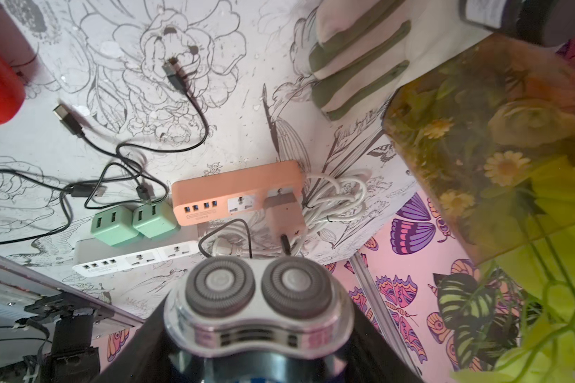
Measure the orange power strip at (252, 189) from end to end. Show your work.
Actual size ≈ 15.2 cm
Endpoints: (173, 205), (303, 180)
Size in the image = √((303 − 173)² + (205 − 180)²) = 132 px
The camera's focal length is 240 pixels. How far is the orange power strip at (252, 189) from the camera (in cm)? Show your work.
Distance = focal length × actual size ÷ size in the image = 240 × 15.2 ÷ 132 = 27.6 cm
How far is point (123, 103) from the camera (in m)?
0.19
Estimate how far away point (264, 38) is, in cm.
17.8
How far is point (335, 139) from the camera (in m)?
0.29
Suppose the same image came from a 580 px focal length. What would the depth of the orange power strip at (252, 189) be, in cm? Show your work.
Distance = focal length × actual size ÷ size in the image = 580 × 15.2 ÷ 132 = 66.8 cm
